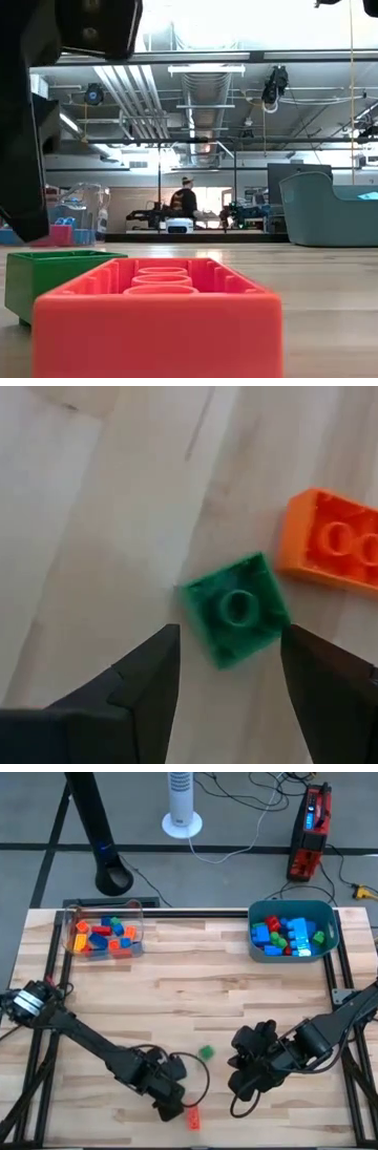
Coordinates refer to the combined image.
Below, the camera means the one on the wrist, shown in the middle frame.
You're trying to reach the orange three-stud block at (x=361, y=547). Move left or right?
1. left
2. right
2
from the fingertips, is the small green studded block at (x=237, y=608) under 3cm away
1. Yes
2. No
1
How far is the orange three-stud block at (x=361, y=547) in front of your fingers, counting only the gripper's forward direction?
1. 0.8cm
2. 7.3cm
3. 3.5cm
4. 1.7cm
3
